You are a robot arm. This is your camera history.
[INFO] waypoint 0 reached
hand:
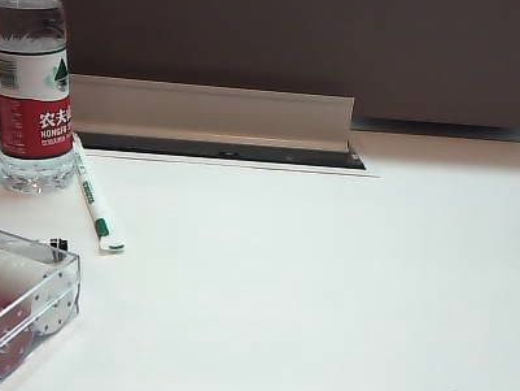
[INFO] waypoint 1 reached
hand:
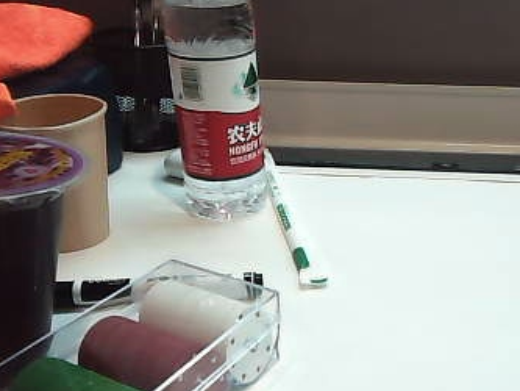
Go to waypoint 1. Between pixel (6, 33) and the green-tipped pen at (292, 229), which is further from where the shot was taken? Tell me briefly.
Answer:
Farther: pixel (6, 33)
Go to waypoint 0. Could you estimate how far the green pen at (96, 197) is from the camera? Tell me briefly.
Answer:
That's 51.8 cm.
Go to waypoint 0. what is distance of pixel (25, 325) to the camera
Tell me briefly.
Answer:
32.0 cm or so.
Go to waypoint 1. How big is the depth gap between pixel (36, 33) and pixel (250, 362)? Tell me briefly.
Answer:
That's about 29.4 cm.
